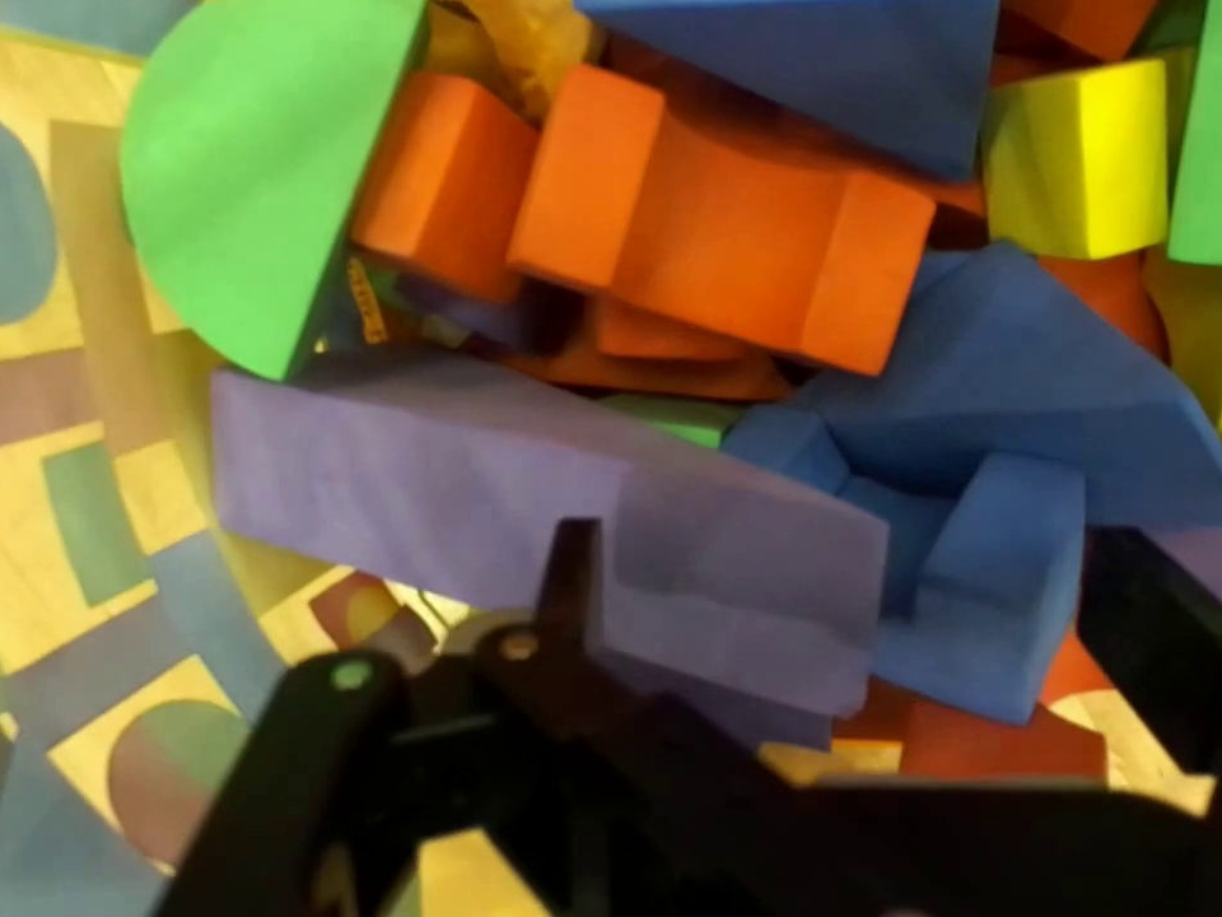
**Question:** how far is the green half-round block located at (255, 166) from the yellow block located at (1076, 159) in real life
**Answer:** Approximately 15.7 cm

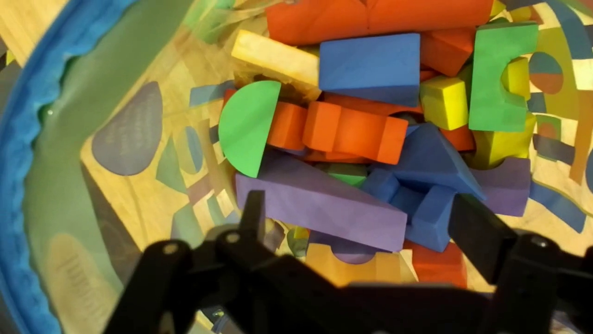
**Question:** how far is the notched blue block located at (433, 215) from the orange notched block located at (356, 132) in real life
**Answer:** Approximately 8.7 cm

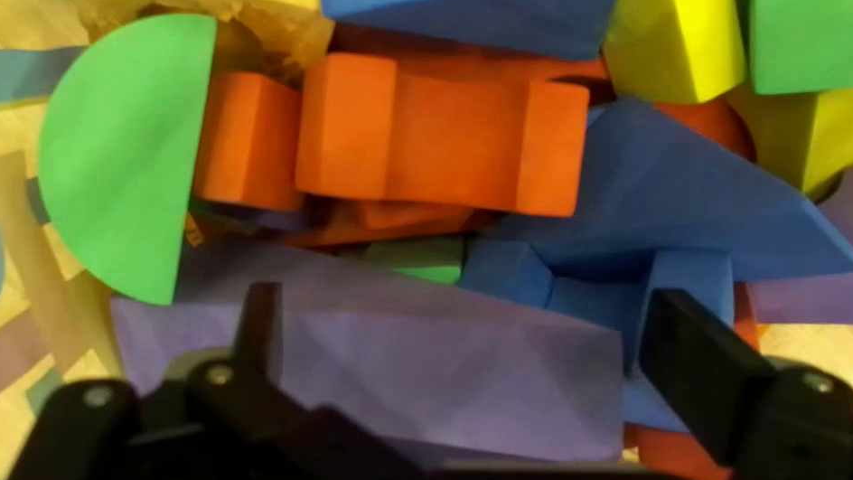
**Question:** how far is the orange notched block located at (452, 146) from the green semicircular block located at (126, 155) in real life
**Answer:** Approximately 8.7 cm

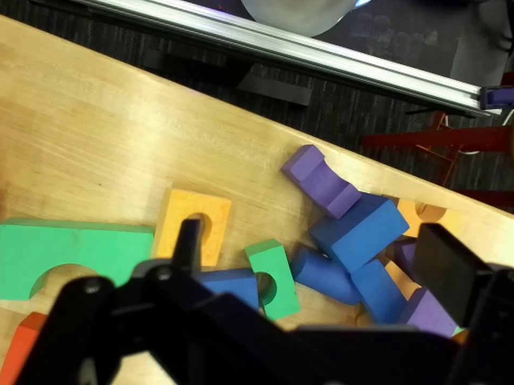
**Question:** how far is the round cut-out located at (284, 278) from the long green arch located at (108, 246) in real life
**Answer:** Approximately 18.5 cm

